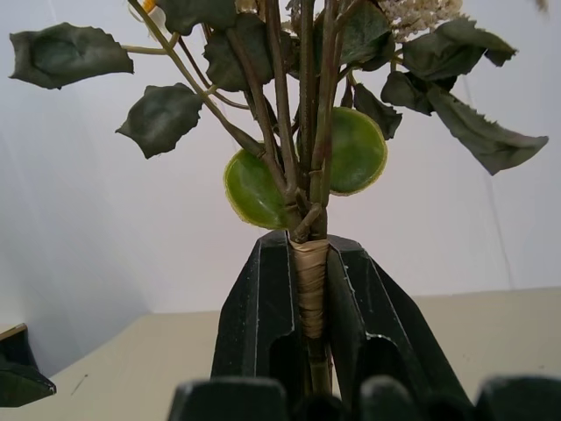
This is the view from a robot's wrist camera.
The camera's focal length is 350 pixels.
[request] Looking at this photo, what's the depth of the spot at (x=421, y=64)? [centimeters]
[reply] 10.5 cm
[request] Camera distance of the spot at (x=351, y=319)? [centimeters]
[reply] 6.4 cm
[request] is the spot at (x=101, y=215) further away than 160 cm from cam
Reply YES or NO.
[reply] NO
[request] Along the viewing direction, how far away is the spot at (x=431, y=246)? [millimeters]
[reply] 529 mm
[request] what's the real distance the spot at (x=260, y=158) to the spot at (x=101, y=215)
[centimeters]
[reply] 85.9 cm
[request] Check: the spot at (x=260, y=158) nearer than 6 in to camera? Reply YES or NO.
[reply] YES
